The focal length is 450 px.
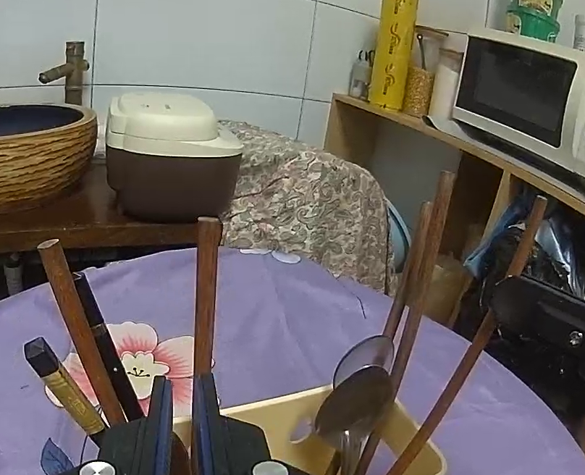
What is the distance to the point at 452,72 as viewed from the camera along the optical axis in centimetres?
103.4

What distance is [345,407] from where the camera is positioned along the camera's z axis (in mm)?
190

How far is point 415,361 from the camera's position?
49.9cm

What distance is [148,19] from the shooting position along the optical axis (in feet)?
3.195

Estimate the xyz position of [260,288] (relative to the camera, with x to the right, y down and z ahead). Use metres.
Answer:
(-0.040, 0.064, 0.555)

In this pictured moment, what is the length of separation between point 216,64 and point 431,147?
0.636 m

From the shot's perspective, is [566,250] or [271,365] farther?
[566,250]

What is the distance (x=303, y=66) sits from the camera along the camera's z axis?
4.041 ft

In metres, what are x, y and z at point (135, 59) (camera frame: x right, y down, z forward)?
(-0.369, -0.457, 1.003)

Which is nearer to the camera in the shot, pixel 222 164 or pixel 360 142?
pixel 222 164

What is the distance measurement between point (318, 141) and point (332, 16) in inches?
15.44

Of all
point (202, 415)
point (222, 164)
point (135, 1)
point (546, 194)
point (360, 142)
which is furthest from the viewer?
point (360, 142)

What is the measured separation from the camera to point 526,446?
0.403m

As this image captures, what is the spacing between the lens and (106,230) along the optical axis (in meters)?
0.671

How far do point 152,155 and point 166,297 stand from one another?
0.250 metres

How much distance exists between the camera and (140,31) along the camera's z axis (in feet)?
3.211

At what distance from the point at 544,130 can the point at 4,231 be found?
3.382 ft

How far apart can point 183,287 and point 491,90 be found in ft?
2.734

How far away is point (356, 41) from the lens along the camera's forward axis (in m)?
1.271

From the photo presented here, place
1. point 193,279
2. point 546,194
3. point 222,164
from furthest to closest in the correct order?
1. point 546,194
2. point 222,164
3. point 193,279

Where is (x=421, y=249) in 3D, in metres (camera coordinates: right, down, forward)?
(0.067, 0.005, 0.221)

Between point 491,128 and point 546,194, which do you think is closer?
point 546,194

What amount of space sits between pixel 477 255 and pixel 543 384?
0.284 meters
